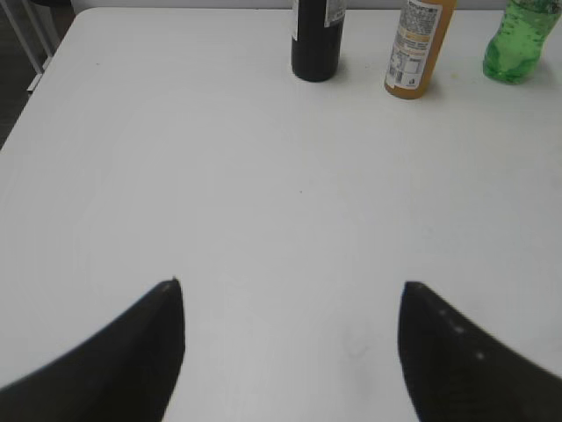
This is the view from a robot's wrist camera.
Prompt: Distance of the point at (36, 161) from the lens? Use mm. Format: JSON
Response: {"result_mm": 453}

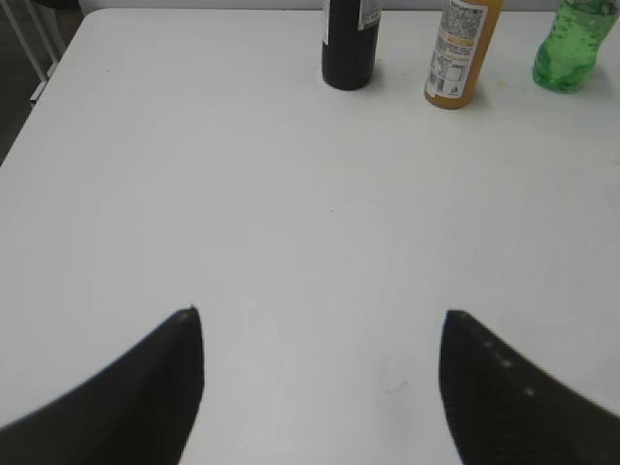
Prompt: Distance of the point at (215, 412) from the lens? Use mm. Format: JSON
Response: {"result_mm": 322}

